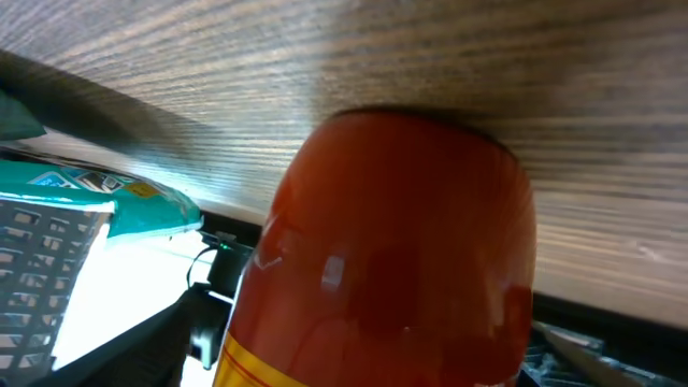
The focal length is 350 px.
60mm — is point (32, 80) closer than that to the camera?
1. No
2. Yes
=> 1
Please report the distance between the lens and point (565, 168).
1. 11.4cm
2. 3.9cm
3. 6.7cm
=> 3
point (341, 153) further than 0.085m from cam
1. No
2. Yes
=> 1
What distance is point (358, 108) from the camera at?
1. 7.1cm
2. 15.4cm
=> 1
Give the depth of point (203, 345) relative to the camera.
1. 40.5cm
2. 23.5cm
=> 1
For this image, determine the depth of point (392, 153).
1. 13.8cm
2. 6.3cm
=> 2
